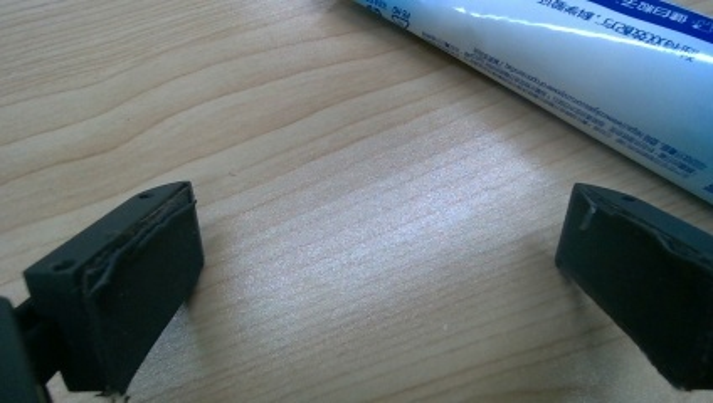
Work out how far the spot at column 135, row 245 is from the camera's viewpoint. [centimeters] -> 6.3
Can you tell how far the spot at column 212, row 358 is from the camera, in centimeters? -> 8.9
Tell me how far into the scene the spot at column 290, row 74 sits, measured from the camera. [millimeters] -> 121
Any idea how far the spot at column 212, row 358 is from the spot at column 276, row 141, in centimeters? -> 6.2
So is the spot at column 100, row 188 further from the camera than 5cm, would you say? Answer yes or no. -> yes
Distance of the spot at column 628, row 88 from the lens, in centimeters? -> 9.3
